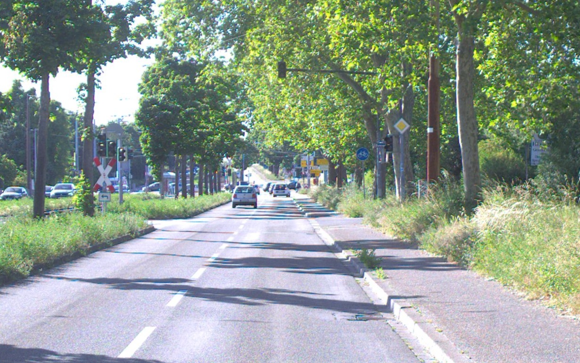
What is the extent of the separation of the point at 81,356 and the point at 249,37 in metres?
41.4

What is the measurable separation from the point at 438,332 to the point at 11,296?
7663mm

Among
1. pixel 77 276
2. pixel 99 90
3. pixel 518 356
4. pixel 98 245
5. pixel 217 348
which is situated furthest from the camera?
pixel 99 90

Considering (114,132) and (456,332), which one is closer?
(456,332)

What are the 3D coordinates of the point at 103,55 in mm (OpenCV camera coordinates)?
(-4660, -3116, 40674)

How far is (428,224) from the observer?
124 feet

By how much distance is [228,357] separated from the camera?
47.2ft

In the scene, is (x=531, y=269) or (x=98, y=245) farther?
(x=98, y=245)

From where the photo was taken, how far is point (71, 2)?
3681 cm

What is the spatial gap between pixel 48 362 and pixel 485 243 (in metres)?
14.7

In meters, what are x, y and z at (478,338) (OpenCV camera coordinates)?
(1.79, 1.48, 15.42)

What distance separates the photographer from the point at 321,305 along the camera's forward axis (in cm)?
2075

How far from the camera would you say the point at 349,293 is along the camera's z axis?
23.2m

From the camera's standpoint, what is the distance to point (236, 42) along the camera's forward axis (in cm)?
5502

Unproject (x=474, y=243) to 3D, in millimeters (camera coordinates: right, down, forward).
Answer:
(3202, 1069, 28157)

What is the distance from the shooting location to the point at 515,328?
16315mm

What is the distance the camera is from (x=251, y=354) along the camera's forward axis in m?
14.6

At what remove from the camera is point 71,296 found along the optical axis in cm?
2154

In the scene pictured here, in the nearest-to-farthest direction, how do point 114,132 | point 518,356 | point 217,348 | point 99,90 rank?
1. point 518,356
2. point 217,348
3. point 99,90
4. point 114,132

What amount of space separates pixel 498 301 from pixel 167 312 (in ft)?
13.3

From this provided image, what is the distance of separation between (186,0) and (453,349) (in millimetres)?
45789

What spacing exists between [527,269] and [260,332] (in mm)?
5680

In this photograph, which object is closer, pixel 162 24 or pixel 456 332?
pixel 456 332
